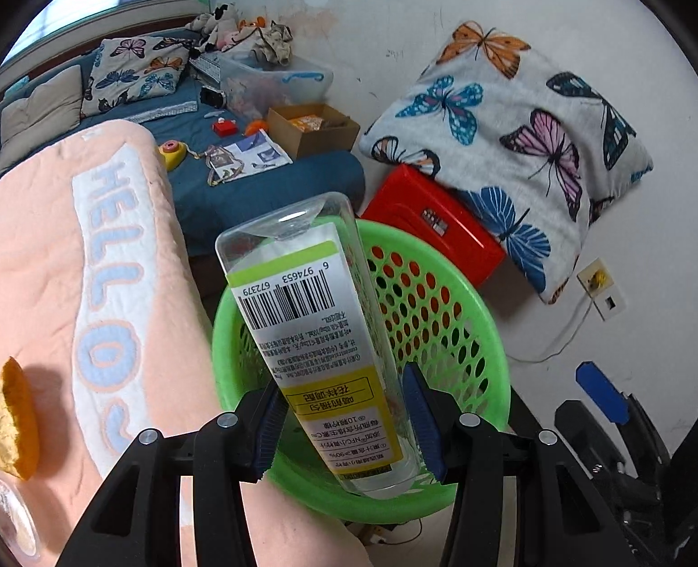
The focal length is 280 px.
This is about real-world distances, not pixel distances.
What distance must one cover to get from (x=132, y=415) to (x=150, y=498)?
0.126 meters

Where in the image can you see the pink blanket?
(53, 271)

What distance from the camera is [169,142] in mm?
632

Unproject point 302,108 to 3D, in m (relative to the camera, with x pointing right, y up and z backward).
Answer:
(-0.170, 0.659, -0.885)

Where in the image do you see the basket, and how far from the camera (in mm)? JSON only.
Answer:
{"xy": [490, 333], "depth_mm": 260}

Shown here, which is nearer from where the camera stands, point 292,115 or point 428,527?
point 428,527

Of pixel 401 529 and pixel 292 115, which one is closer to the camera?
pixel 401 529

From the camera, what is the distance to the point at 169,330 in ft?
0.525

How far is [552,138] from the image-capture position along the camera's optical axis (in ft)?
1.173

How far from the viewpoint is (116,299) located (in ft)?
0.507

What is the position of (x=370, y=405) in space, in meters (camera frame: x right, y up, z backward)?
(0.008, -0.042, -0.090)

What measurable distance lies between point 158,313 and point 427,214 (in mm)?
461

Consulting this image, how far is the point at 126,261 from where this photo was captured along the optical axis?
17.4cm

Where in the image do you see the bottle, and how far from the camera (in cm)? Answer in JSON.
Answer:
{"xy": [319, 333], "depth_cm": 8.2}

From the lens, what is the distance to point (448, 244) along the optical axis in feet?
1.610

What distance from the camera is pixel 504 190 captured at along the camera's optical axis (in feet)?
1.407

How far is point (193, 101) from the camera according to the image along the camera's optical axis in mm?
911

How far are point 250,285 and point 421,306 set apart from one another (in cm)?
27.8

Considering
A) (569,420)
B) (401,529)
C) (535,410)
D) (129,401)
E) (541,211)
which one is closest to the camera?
(569,420)

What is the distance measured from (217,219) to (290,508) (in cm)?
65.5
